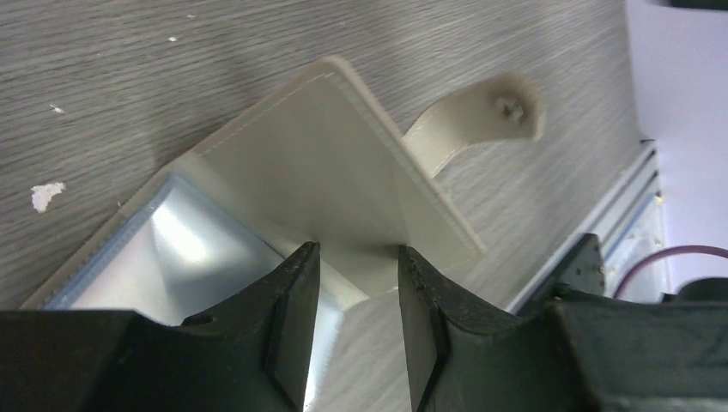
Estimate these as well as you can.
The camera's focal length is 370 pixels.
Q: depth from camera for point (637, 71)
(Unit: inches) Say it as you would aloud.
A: sixteen inches
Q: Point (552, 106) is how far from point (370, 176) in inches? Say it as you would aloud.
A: ten inches
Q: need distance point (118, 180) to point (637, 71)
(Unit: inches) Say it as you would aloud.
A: twenty inches
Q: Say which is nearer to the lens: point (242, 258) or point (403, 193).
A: point (403, 193)
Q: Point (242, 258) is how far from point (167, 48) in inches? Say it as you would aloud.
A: three inches
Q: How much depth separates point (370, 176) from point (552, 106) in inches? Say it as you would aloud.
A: seven inches
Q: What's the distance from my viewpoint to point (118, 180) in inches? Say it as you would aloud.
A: five inches
